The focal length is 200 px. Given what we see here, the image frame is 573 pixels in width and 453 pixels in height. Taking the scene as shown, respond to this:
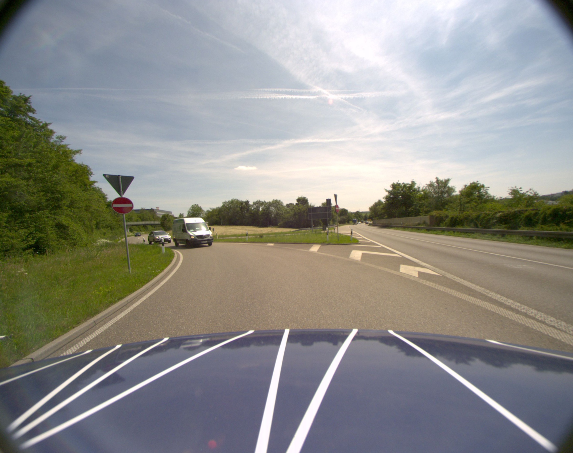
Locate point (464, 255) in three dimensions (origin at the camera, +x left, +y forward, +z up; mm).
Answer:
(-7987, 9084, -1218)

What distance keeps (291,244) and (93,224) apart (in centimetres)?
3397

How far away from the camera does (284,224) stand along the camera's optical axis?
63.1m

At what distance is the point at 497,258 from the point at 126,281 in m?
14.0

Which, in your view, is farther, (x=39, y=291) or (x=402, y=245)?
(x=402, y=245)

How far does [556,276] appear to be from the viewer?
5567mm

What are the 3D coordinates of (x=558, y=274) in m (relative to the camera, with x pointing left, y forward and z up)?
(-7.70, 5.72, -1.29)

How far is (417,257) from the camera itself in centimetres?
880

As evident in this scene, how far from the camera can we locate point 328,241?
14.7m

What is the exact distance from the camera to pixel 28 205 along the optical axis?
14.3 meters

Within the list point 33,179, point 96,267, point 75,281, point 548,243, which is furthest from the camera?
point 33,179

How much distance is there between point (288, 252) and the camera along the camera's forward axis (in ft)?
38.3

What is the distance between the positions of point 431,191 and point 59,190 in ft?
175

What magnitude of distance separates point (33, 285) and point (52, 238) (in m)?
15.2

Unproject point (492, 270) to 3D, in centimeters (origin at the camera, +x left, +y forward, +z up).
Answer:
(-650, 638, -131)

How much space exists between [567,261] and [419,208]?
3933 centimetres

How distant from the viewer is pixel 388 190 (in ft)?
165

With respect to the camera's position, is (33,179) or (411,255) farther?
(33,179)

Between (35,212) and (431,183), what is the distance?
53.4m

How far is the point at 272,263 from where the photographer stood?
8.78 meters

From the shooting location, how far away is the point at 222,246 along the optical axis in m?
16.7

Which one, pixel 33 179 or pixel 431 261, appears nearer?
pixel 431 261

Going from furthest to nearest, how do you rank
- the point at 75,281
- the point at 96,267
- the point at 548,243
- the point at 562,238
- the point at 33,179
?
the point at 33,179 → the point at 548,243 → the point at 562,238 → the point at 96,267 → the point at 75,281
